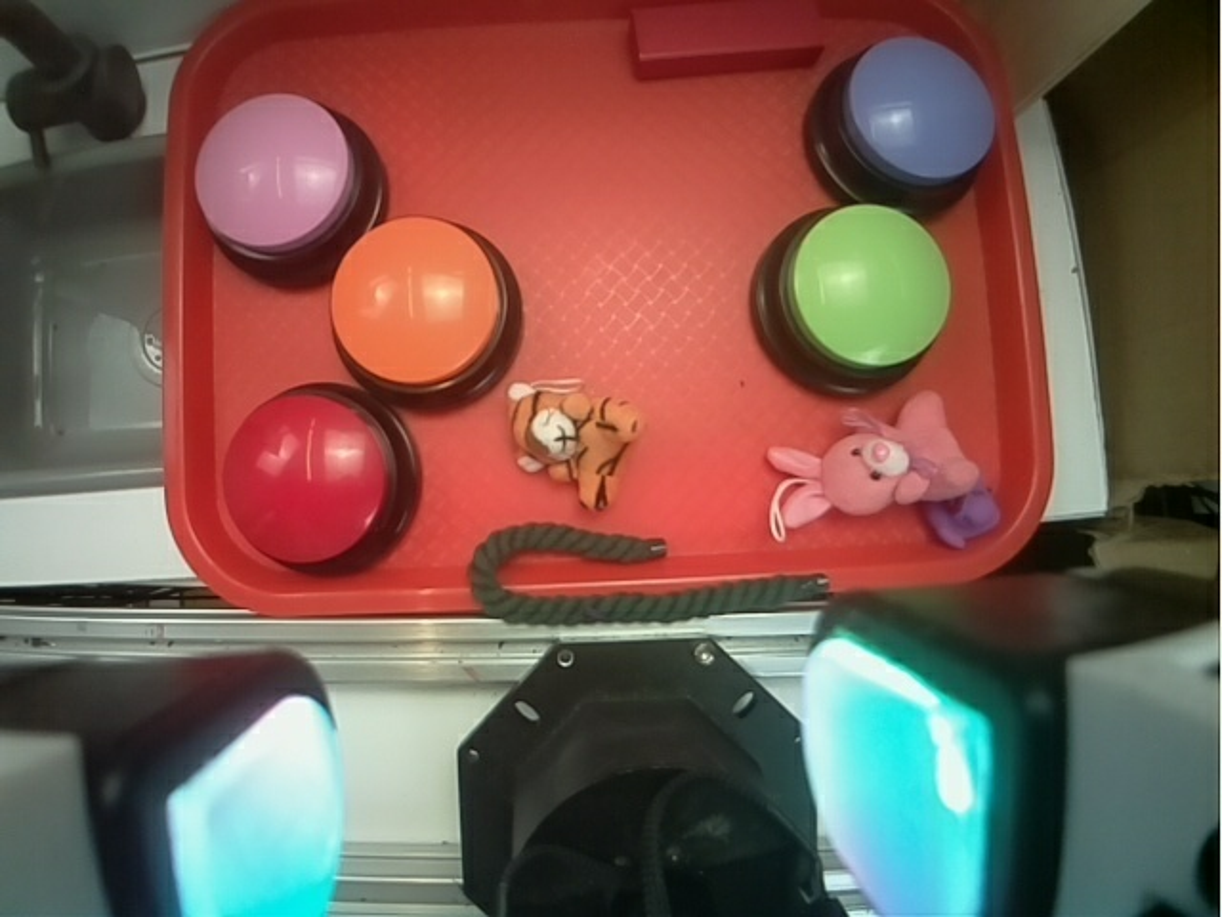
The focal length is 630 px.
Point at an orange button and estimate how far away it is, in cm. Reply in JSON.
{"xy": [415, 300], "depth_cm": 25.9}
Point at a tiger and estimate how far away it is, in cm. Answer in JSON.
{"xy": [575, 436], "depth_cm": 26.5}
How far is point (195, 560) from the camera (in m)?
0.277
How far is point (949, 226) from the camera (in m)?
0.299
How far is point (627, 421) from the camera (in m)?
0.254
